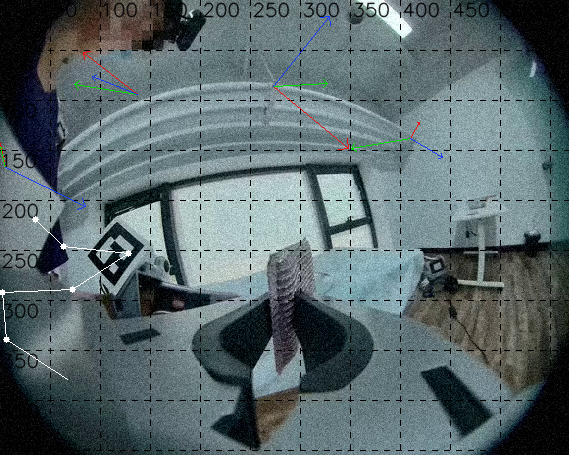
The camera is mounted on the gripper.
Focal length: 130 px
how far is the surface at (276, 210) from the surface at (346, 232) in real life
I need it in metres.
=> 1.01 meters
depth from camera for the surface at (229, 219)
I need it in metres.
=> 1.41 meters
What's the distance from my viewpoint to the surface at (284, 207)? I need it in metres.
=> 1.59 meters
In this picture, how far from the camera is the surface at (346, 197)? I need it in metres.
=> 1.83 meters
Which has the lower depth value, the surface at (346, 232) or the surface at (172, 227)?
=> The surface at (172, 227)
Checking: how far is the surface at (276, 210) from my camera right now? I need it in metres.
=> 1.56 meters
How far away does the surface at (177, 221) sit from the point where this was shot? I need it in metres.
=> 1.25 meters
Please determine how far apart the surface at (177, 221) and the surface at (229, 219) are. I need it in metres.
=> 0.60 meters
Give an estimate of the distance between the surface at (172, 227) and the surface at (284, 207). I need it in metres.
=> 1.26 meters
